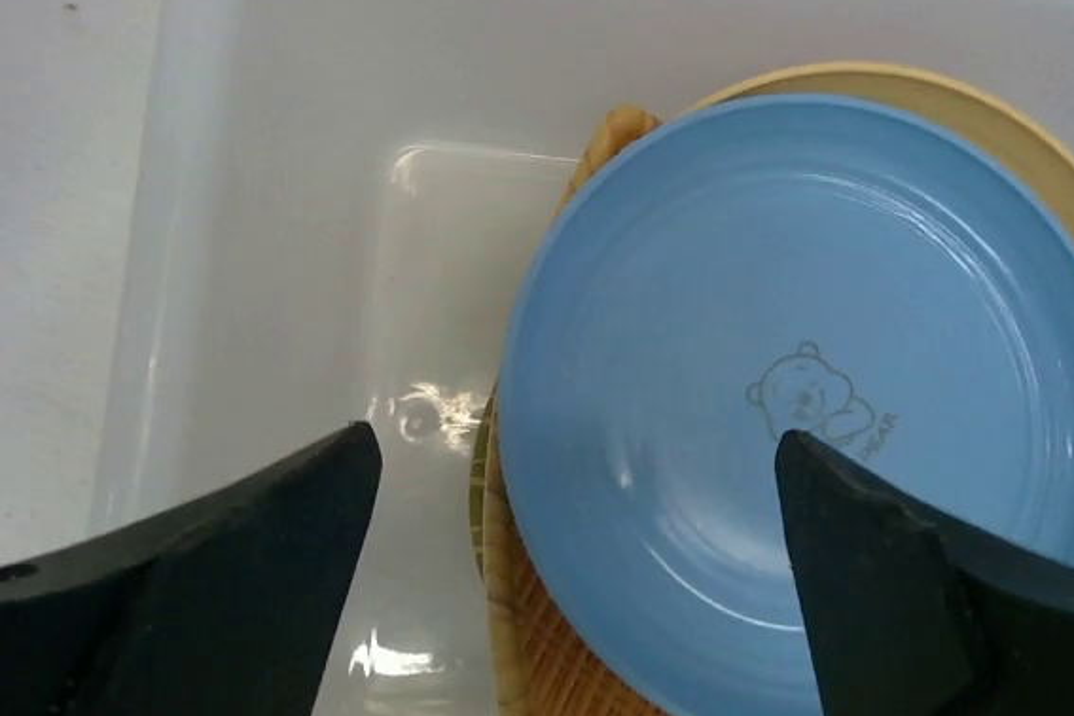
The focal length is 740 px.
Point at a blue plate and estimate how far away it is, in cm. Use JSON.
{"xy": [815, 410], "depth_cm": 23.1}
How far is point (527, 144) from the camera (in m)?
0.309
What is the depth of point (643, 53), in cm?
25.9
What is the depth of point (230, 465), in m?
0.203
